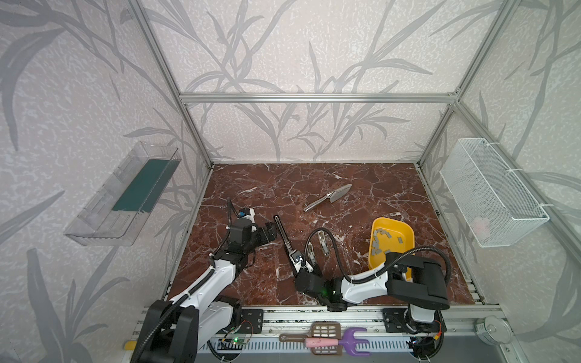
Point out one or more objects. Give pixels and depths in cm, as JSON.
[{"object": "green sponge in bin", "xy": [147, 190], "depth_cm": 64.2}, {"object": "silver metal trowel", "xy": [334, 195], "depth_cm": 108.1}]
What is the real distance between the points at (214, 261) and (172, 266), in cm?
47.7
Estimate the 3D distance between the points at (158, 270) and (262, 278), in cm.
40.5
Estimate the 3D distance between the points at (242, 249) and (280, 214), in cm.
36.9
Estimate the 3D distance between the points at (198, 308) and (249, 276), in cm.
41.7
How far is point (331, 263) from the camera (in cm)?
88.7
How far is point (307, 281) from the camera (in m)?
0.64
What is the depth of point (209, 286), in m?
0.51
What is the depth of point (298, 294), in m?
0.81
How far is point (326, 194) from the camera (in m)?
1.07
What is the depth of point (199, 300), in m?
0.47
